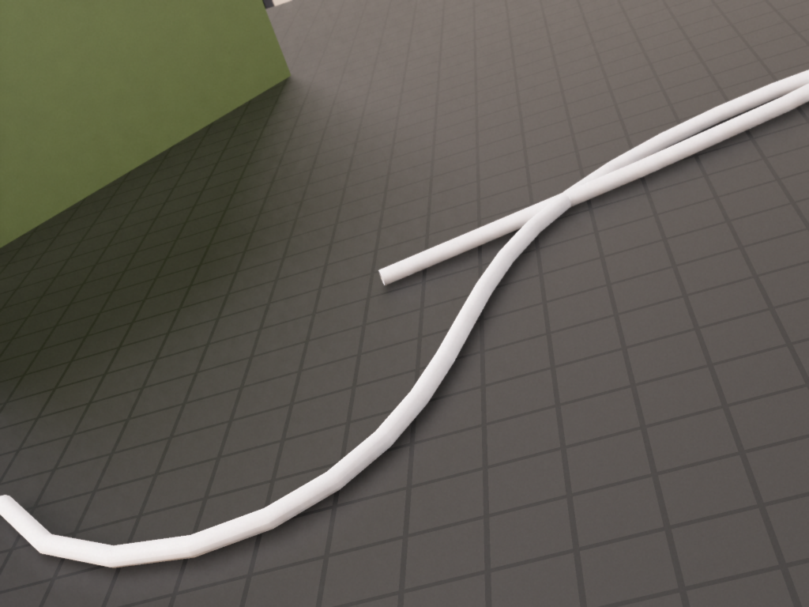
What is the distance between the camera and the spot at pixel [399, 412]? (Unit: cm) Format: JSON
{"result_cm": 21.6}
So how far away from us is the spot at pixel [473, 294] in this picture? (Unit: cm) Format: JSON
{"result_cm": 24.8}
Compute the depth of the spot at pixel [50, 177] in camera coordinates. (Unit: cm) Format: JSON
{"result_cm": 42.1}
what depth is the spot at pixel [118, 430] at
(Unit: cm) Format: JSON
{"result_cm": 25.6}
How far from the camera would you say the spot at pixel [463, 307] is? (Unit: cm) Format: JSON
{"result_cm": 24.4}
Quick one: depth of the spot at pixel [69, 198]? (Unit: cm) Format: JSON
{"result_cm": 42.6}
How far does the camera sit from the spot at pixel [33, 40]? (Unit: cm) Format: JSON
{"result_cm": 41.3}
